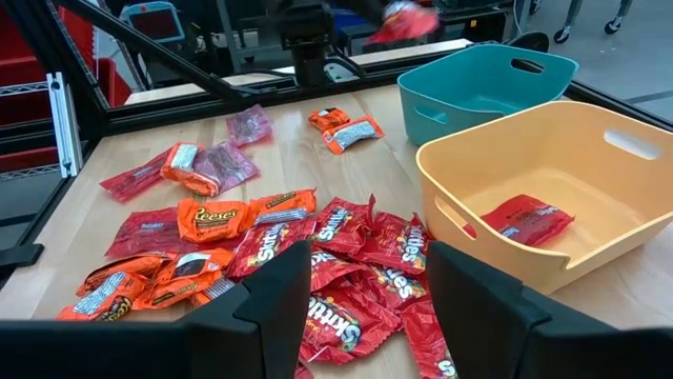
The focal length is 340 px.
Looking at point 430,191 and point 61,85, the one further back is point 61,85.
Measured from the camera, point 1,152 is 539 mm away.
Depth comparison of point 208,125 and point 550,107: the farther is point 208,125.
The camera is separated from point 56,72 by 485 mm.
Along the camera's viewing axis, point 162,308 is 284 mm out.
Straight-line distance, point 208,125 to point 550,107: 475 mm.
